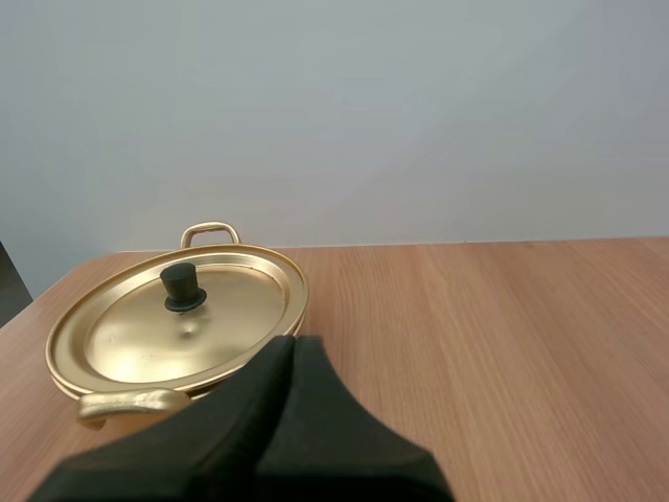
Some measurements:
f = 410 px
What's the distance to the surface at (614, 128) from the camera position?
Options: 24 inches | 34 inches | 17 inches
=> 17 inches
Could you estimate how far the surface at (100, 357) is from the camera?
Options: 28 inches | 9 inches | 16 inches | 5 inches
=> 9 inches
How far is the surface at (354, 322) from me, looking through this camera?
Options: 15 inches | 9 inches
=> 15 inches
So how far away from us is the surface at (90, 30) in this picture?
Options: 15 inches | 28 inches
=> 15 inches
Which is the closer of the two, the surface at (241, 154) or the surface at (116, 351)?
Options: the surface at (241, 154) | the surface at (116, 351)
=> the surface at (116, 351)
